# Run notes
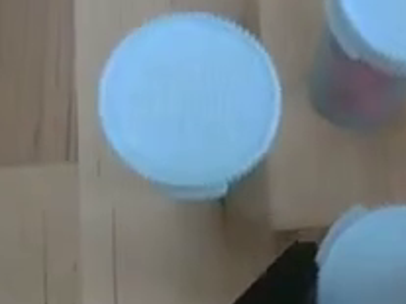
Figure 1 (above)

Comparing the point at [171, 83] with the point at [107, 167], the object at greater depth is the point at [107, 167].
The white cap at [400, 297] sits 8.8 cm from the camera.
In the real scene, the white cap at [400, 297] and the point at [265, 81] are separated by 3.7 cm, point to point.
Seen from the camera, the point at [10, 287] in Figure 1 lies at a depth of 15.3 cm.
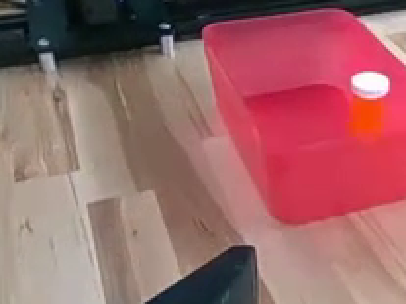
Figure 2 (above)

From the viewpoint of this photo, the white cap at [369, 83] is 42.5 cm away.
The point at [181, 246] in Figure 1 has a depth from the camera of 15.2 cm.
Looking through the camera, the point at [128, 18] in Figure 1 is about 16.1 cm away.
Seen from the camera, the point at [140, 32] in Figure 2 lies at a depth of 61.9 cm.
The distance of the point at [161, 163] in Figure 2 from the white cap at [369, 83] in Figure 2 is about 16.0 cm.
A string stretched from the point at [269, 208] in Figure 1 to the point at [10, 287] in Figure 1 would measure 6.0 cm.
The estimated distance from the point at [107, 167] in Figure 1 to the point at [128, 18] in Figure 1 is 3.6 cm.
